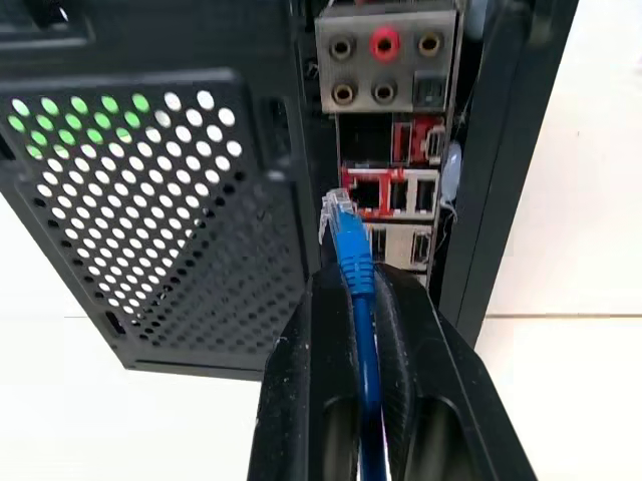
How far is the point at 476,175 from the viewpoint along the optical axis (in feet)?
0.414

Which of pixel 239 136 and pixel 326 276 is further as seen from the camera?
pixel 239 136

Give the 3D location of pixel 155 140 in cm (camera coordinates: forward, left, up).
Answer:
(12.9, 5.3, 3.3)

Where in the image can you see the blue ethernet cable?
[356,272]

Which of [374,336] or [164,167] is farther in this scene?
[164,167]

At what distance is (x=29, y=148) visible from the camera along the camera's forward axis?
0.450 feet

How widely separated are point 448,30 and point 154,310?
167 mm

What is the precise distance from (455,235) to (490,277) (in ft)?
0.087

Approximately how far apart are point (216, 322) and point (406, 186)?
114 mm

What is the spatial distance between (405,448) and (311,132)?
90 millimetres

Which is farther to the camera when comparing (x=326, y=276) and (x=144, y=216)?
(x=144, y=216)

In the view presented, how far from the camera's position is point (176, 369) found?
0.730 feet

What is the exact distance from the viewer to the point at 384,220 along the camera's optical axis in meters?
0.141

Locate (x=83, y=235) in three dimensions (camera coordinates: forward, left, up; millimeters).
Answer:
(163, 96, 2)

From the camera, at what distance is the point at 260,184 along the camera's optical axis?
137 mm

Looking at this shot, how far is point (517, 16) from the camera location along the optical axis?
96 mm

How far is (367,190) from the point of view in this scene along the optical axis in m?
0.134

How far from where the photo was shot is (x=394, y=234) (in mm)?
145

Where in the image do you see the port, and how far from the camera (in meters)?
[363,191], 0.134 meters
